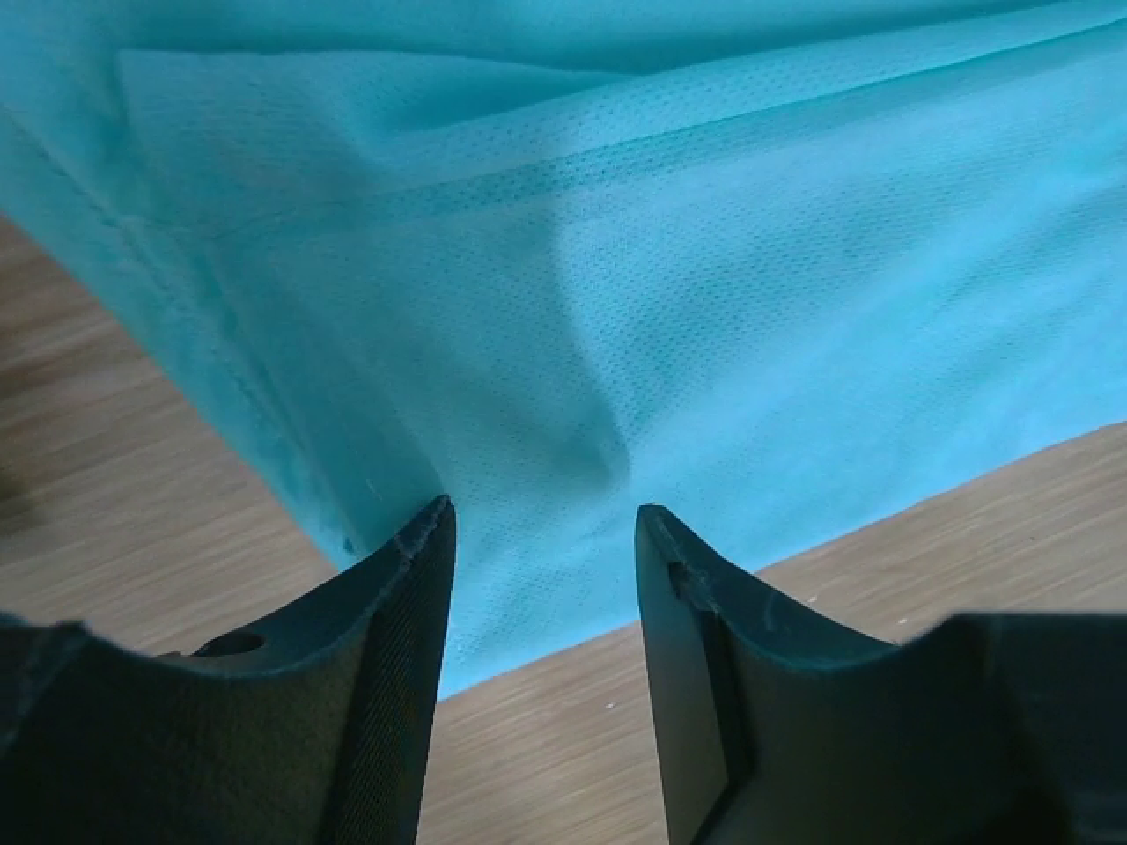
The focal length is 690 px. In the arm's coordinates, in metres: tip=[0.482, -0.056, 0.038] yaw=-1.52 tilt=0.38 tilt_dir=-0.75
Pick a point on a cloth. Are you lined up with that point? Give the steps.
Cloth: pixel (768, 268)
Where the gripper would land: (536, 478)
Offset right in the image ≈ 0.051 m
Offset up in the image ≈ 0.044 m
Image right, in the arm's axes = (cos(yaw), sin(yaw)) = (cos(-1.52), sin(-1.52)) = (0.051, -0.999)
Image up, in the arm's axes = (-sin(yaw), cos(yaw)) = (0.999, 0.051)
Move = offset right * image right + offset up * image up = 0.051 * (0.051, -0.999) + 0.044 * (0.999, 0.051) = (0.047, -0.049) m
Target = tip + move = (0.482, -0.056) + (0.047, -0.049) = (0.529, -0.105) m
Distance to move = sqrt(0.047^2 + (-0.049)^2) = 0.068 m
Lined up (within 0.02 m)? 0.068 >= 0.02, so no
